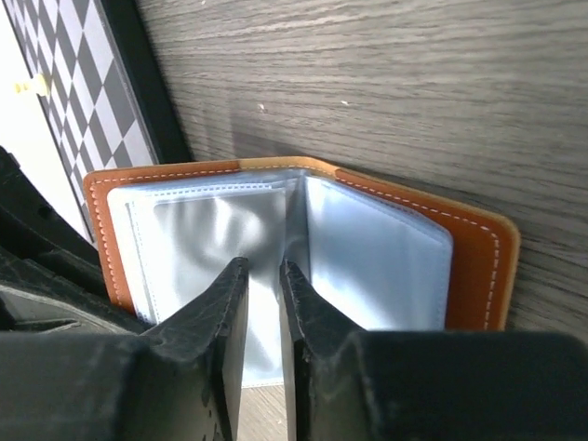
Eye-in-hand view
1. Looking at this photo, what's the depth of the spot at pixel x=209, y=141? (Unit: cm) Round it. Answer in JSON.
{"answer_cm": 20}
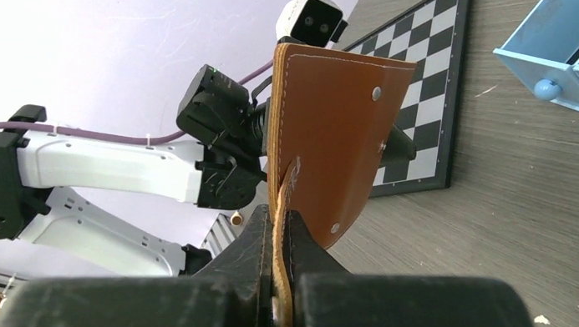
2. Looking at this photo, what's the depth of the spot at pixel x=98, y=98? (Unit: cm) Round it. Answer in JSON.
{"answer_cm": 70}
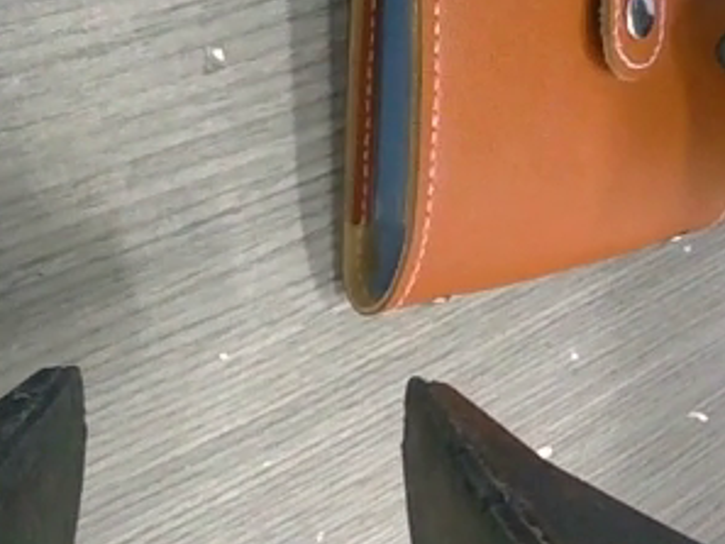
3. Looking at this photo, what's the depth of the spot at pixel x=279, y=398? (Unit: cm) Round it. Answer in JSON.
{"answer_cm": 20}
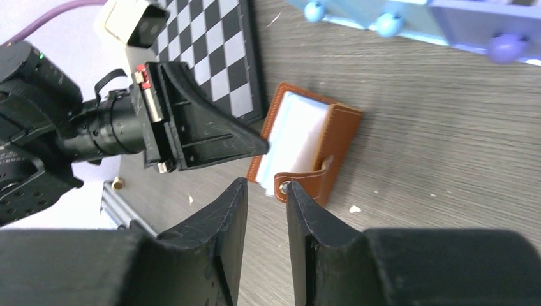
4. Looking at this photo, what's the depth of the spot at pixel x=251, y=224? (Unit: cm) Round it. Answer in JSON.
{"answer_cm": 35}
